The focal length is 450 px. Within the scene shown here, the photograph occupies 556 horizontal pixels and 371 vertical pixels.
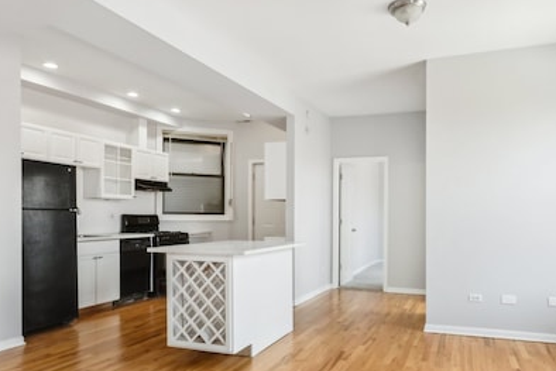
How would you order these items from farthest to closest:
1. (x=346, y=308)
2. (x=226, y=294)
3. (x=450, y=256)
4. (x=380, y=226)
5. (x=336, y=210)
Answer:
(x=380, y=226) → (x=336, y=210) → (x=346, y=308) → (x=450, y=256) → (x=226, y=294)

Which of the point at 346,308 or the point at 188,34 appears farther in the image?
the point at 346,308

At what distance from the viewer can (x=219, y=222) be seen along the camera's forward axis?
788 cm

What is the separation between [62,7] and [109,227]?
3.95 metres

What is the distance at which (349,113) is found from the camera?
6.75 m

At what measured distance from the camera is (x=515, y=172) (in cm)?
398

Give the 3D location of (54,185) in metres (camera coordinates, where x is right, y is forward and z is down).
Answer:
(-2.25, 4.77, 0.02)

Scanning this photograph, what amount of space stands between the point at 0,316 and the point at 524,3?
489 centimetres

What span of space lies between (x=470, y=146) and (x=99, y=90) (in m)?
4.40

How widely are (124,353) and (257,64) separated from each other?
2.95 m

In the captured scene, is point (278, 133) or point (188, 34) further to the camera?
point (278, 133)

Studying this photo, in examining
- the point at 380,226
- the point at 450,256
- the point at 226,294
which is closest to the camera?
the point at 226,294

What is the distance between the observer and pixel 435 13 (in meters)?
3.41

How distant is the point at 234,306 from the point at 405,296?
11.5 feet

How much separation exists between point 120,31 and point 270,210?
4.92 metres

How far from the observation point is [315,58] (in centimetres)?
445

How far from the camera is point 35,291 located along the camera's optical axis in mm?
4465

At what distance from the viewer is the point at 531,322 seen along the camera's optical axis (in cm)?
385

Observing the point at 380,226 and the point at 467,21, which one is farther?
the point at 380,226

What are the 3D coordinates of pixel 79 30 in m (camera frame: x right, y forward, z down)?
(-1.30, 3.19, -1.02)

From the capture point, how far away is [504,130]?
159 inches

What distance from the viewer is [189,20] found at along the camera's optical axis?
3616 mm

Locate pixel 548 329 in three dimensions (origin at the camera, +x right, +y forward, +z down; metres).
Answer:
(2.47, 3.78, 1.31)
